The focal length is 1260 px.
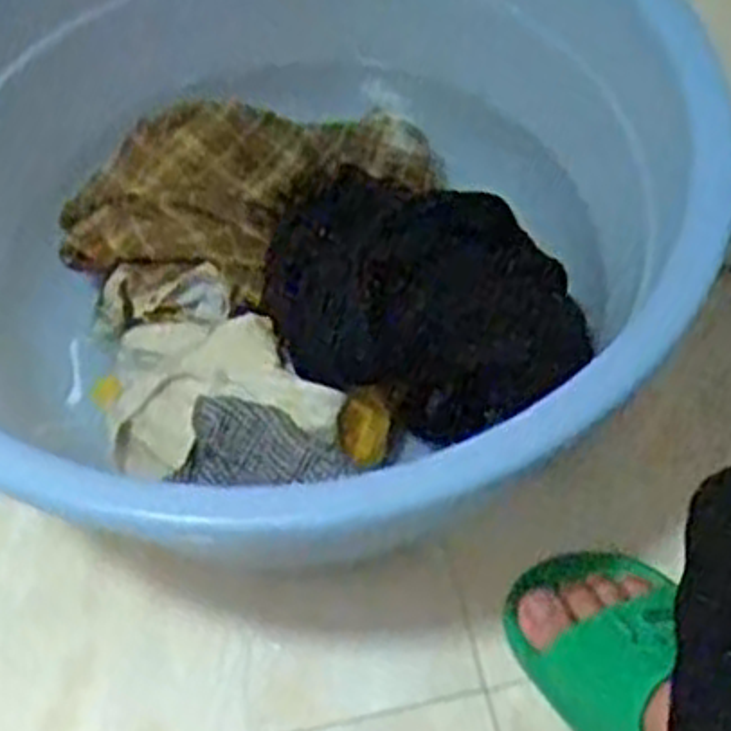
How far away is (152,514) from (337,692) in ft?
0.689

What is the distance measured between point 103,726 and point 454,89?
0.478 metres

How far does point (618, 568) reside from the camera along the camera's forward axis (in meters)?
0.738

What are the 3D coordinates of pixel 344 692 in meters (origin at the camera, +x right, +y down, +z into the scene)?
(-0.012, 0.191, 0.727)

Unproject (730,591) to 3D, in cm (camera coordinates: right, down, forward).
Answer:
(18.9, 11.7, 63.7)

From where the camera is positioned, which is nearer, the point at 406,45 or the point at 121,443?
the point at 121,443

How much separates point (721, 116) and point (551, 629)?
302 millimetres

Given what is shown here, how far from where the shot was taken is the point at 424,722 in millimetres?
713

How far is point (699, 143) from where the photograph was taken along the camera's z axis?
0.695m

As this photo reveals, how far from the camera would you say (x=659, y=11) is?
2.359 feet

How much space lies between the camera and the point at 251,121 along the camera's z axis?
32.26 inches

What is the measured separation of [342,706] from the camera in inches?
28.43

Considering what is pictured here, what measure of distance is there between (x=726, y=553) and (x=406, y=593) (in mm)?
206

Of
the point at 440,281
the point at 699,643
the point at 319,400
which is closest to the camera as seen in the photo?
the point at 699,643

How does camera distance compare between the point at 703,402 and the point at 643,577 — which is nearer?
the point at 643,577

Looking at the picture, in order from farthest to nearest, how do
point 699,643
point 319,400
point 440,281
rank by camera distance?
1. point 440,281
2. point 319,400
3. point 699,643

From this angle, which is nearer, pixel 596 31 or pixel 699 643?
pixel 699 643

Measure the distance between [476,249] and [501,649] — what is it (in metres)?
0.250

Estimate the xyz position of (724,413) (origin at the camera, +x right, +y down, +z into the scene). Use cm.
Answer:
(23.4, 3.1, 81.1)

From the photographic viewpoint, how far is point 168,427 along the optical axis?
2.443 feet

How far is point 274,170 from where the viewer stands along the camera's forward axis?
0.817 metres

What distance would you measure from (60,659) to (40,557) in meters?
0.067

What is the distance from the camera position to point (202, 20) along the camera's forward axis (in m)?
0.926
